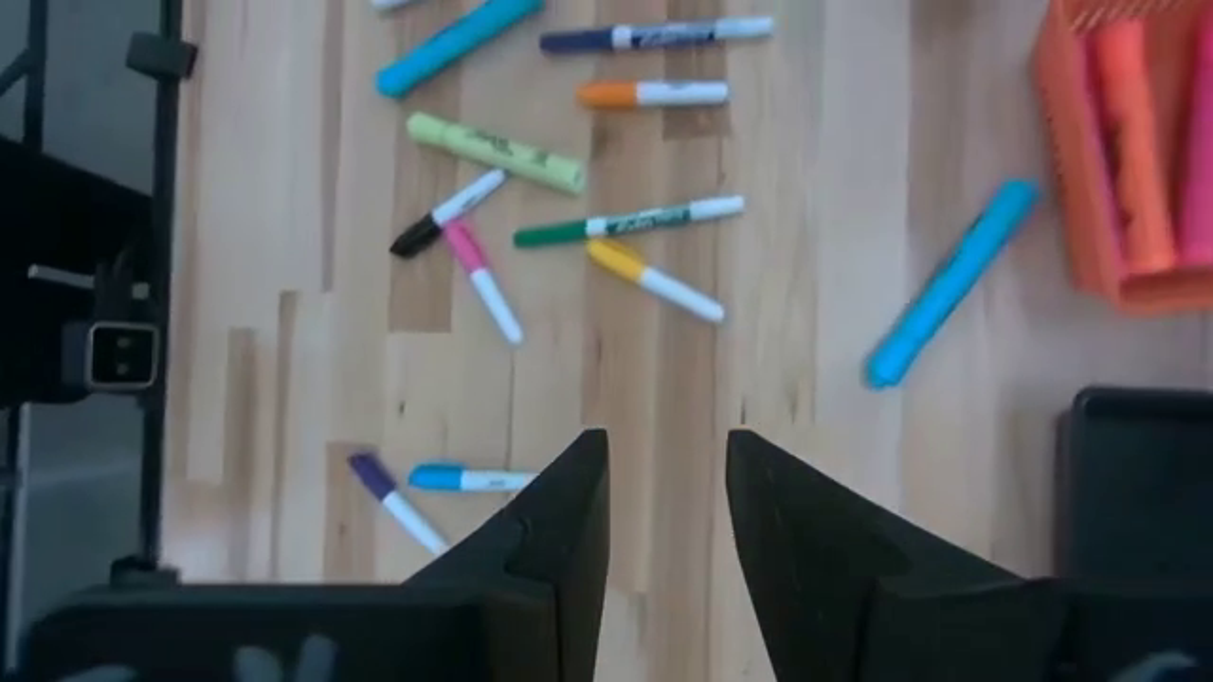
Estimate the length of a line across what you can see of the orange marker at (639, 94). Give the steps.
Real span ≈ 8.7 cm
Endpoints: (579, 94), (728, 94)
Span in pixels = 728 - 579 = 149 px
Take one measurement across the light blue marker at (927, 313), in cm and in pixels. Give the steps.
Real span ≈ 12.3 cm
Endpoints: (872, 386), (1030, 181)
Span in pixels = sqrt((1030 - 872)^2 + (386 - 181)^2) = 259 px
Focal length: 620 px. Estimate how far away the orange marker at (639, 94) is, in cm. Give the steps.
Depth = focal length * real span / span in pixels = 620 * 8.7 / 149 = 36.2 cm
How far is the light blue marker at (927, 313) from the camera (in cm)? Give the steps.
Depth = focal length * real span / span in pixels = 620 * 12.3 / 259 = 29.4 cm
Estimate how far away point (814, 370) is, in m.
0.330
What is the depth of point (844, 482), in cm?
32.4
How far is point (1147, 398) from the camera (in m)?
0.255
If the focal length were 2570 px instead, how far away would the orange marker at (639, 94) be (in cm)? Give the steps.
Depth = focal length * real span / span in pixels = 2570 * 8.7 / 149 = 150.1 cm
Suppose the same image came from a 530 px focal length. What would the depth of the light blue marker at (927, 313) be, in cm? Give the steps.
Depth = focal length * real span / span in pixels = 530 * 12.3 / 259 = 25.2 cm
